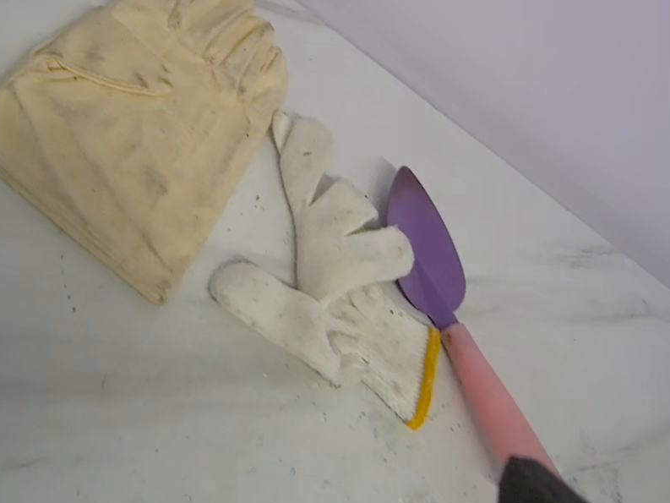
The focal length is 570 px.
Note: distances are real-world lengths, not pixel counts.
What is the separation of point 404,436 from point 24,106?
0.887ft

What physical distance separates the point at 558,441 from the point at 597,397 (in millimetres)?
77

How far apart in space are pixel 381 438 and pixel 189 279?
0.443 ft

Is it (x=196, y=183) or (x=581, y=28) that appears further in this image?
(x=581, y=28)

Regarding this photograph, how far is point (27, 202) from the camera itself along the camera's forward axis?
10.06 inches

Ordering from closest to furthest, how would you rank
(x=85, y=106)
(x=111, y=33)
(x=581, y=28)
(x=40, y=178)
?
(x=40, y=178) → (x=85, y=106) → (x=111, y=33) → (x=581, y=28)

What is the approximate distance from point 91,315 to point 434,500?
0.212m

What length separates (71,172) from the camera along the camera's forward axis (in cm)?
27.1

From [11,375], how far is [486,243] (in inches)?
15.13

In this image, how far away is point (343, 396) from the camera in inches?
13.32

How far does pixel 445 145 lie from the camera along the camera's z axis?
53.8 centimetres

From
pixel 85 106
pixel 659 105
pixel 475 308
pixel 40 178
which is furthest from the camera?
pixel 659 105

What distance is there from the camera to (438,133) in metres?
0.541

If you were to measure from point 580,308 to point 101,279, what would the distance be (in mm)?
429

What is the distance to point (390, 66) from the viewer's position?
1.856 feet

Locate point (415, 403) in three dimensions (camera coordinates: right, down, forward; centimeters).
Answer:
(4.1, 7.9, 35.8)

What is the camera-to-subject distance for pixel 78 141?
0.922ft

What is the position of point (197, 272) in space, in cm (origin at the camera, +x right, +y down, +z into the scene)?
(-7.6, 1.0, 30.5)

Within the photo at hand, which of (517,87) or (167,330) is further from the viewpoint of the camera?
(517,87)

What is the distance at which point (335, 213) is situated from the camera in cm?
36.4

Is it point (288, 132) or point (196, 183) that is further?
point (288, 132)

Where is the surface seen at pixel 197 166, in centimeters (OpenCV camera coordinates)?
(-8.4, -4.8, 33.1)

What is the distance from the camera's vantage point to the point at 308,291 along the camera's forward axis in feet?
1.100
